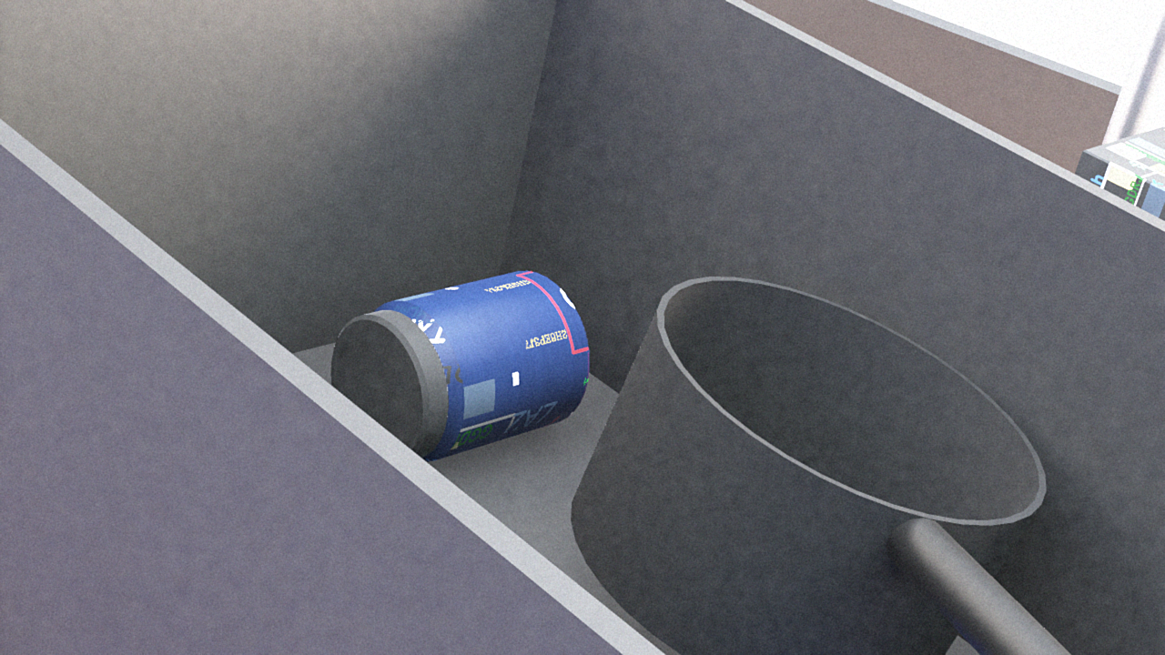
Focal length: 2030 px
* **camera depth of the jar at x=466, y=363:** 90.8 centimeters
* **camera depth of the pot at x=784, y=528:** 74.3 centimeters
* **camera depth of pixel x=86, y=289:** 63.3 centimeters
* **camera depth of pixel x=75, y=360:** 64.6 centimeters
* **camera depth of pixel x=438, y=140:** 100.7 centimeters
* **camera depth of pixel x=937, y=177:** 87.2 centimeters
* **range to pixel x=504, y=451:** 96.9 centimeters
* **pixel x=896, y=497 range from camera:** 89.3 centimeters
